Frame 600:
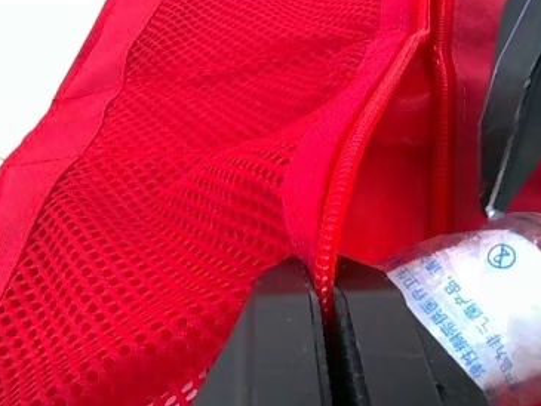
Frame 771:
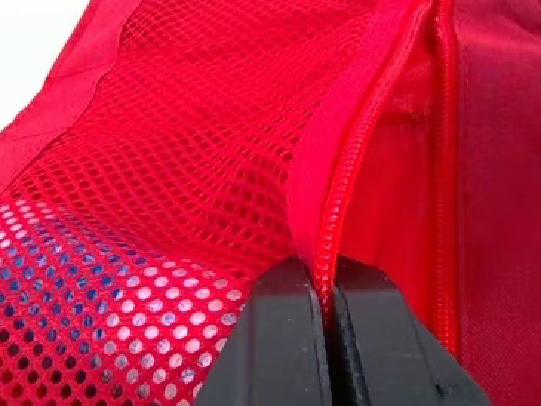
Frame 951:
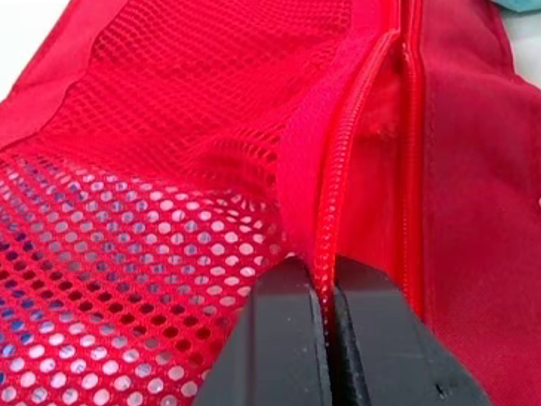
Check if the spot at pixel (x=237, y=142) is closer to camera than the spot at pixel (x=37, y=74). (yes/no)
yes
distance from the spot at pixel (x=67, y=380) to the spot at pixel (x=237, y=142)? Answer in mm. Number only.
64
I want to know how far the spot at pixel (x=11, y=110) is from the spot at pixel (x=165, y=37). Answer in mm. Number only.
57
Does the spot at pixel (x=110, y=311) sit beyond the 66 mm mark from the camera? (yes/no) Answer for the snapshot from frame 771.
yes
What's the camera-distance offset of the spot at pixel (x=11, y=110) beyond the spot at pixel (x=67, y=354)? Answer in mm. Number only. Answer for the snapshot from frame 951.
90
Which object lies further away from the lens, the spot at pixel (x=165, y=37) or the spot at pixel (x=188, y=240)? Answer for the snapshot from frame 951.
spot at pixel (x=165, y=37)
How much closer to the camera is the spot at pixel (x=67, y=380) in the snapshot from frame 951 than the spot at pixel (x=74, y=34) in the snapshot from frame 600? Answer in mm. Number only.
156
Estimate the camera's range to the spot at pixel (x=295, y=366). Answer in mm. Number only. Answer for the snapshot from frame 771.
63
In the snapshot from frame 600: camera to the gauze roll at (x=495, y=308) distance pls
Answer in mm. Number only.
99
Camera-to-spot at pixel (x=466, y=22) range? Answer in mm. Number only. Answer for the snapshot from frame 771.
170
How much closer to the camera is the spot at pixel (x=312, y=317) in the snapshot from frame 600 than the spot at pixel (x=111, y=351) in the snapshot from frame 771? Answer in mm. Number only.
27
